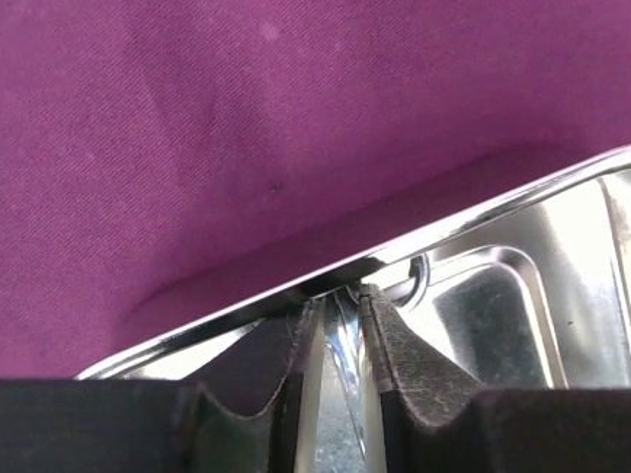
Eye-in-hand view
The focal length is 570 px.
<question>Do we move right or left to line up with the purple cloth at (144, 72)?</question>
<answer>Left</answer>
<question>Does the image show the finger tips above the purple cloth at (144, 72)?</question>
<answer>No</answer>
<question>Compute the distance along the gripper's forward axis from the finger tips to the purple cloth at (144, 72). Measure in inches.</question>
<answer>Around 1.1 inches</answer>
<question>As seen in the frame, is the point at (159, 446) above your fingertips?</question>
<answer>No</answer>
